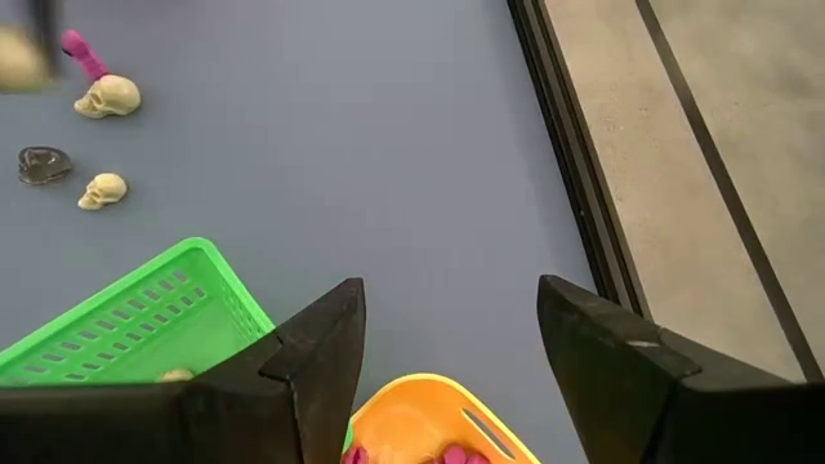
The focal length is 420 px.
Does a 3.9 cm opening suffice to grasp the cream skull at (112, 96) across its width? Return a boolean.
true
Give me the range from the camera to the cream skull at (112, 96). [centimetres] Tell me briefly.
It's about 24.0 cm away.
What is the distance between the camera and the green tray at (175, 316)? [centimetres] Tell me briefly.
Approximately 21.1 cm.
